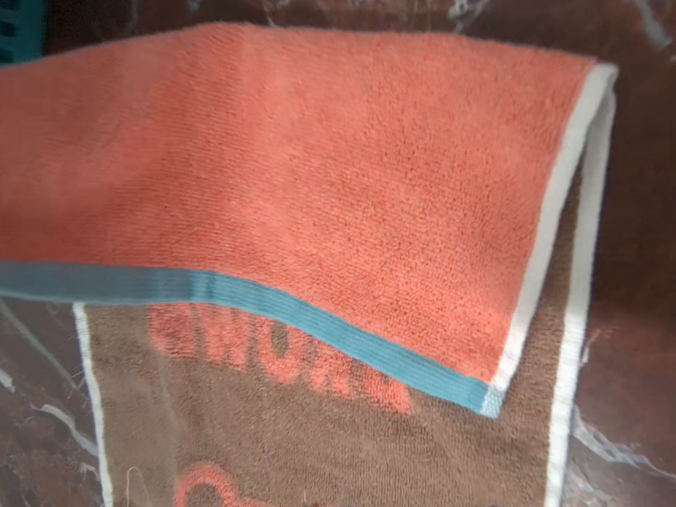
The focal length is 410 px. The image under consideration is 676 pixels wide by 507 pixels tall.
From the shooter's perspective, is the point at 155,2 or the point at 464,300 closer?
the point at 464,300

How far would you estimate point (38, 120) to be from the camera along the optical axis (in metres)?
0.19

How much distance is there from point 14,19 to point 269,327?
0.17m

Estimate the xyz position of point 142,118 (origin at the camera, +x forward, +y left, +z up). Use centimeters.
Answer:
(17.6, 6.9, 4.6)

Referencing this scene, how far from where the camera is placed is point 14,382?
324 mm

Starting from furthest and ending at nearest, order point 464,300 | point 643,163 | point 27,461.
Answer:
point 27,461, point 464,300, point 643,163

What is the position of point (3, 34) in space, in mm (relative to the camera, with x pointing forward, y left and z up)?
(225, 142, 89)

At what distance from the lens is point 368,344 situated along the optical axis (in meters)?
0.16

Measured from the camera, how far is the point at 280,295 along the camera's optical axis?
0.18 metres

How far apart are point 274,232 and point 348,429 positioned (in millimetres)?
84

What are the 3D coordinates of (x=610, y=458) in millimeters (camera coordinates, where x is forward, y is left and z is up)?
(119, -91, -65)

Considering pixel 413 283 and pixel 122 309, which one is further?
pixel 122 309

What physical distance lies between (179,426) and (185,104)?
0.16 metres

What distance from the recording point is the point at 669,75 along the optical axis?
10.2 centimetres

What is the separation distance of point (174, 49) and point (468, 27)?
0.10 meters

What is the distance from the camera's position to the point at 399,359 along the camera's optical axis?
15.1 cm

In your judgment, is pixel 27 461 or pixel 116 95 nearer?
pixel 116 95

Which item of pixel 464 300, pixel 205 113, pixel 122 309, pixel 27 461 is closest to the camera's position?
pixel 464 300

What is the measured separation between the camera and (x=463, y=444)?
0.485ft

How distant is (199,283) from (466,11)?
0.14 m

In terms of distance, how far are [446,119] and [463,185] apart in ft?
0.06

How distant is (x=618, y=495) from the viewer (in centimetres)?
11.9

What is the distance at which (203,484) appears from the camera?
0.767ft
